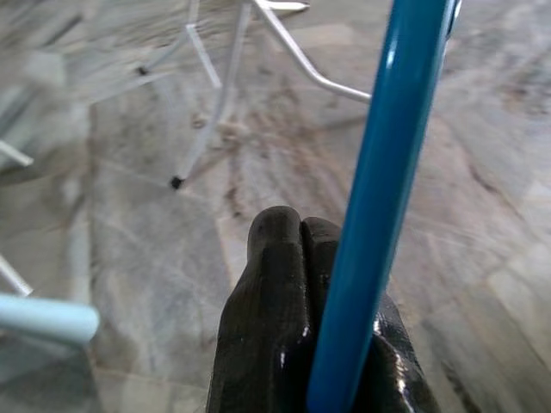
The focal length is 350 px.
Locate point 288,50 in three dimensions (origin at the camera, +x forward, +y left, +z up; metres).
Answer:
(0.743, -0.021, 0.334)

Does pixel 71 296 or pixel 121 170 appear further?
pixel 121 170

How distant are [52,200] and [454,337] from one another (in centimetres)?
98.6

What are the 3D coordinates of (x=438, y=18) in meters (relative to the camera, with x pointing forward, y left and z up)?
(0.052, -0.024, 0.029)

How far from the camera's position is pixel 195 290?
29.21 inches

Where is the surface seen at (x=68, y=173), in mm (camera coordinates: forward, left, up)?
(942, 574, 89)

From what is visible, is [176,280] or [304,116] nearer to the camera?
[176,280]

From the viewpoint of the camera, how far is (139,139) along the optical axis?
0.97m

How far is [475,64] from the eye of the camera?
0.97m

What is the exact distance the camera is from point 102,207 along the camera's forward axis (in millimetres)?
873

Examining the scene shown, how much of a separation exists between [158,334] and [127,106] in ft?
2.29

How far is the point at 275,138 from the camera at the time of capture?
36.18 inches

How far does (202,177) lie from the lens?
2.898 ft

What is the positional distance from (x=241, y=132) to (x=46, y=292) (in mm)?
603

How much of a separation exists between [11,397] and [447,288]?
0.91m

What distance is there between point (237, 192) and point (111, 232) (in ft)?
1.04

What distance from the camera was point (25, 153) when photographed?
3.292 feet

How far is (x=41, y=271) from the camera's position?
32.03 inches

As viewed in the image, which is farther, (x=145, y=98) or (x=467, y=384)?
(x=145, y=98)

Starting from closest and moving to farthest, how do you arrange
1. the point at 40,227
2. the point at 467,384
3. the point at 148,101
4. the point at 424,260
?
the point at 467,384 → the point at 424,260 → the point at 40,227 → the point at 148,101

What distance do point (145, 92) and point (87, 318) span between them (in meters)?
0.69

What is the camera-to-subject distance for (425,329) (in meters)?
0.65

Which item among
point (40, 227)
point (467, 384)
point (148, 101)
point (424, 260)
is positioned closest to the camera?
point (467, 384)
